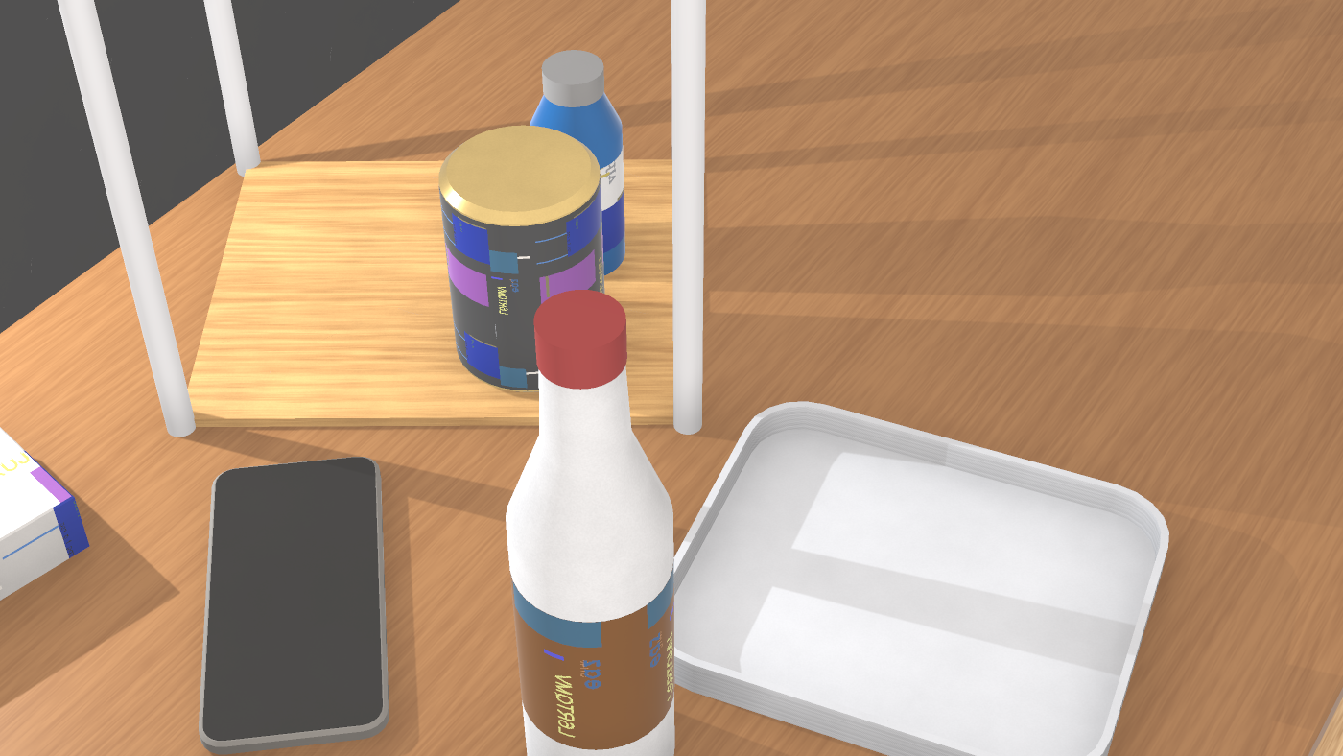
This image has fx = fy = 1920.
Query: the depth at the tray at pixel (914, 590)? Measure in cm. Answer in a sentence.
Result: It's roughly 83.6 centimeters from the lens.
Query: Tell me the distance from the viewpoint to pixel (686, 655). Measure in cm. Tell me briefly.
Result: About 79.1 centimeters.
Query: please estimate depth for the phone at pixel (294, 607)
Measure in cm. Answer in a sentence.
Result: It's about 82.4 centimeters away.
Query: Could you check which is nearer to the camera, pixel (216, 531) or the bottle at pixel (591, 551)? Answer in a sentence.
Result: The bottle at pixel (591, 551) is closest.
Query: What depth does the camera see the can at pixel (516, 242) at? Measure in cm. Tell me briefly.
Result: Approximately 85.8 centimeters.
